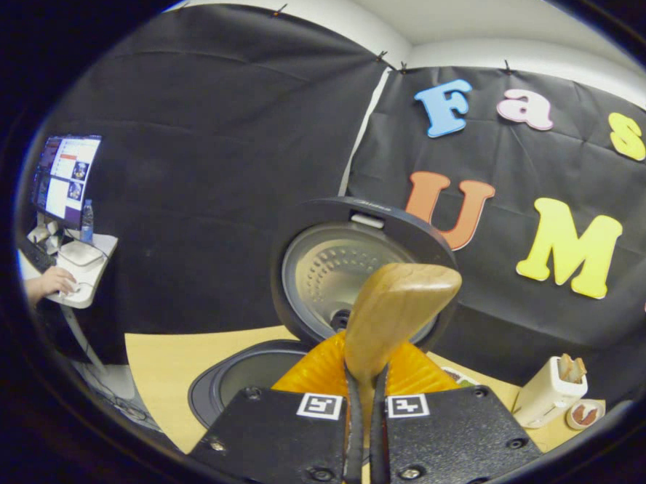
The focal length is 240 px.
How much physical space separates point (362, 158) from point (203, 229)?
2.621ft

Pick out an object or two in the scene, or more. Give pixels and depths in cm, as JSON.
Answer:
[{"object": "wooden spoon", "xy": [396, 311], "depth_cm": 8.3}]

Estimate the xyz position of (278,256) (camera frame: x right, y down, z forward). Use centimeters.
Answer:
(-5.4, 2.0, 27.8)

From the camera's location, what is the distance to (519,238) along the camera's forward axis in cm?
53.9

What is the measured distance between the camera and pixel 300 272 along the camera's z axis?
0.955 ft

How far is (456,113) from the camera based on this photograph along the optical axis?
0.712 metres

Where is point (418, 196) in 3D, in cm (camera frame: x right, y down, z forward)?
(34.3, -18.9, 78.1)

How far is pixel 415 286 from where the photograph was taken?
80mm

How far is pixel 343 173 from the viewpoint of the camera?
3.223 feet

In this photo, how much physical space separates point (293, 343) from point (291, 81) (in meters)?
1.239

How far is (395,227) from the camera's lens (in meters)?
0.199

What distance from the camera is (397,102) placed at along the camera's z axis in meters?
0.905

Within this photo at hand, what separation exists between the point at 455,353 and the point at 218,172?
123.4cm

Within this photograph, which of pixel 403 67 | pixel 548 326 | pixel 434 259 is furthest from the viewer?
pixel 403 67

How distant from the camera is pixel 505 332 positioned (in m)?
0.502

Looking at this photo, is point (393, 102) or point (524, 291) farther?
point (393, 102)

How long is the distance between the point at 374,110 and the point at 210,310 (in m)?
1.386

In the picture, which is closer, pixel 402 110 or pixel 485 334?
pixel 485 334
